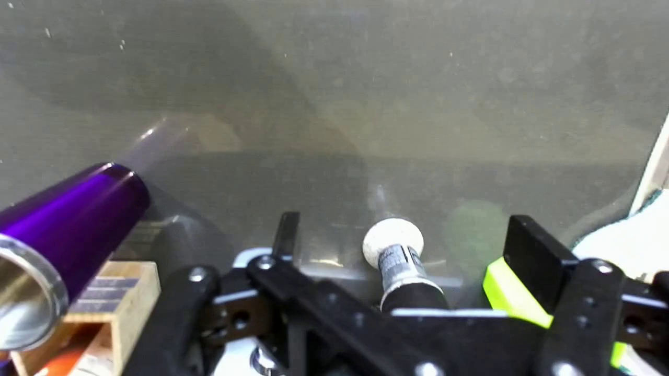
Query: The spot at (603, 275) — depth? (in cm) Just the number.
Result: 11
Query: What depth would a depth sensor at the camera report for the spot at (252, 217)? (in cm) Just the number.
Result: 38
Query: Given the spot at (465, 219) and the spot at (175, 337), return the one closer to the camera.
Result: spot at (175, 337)
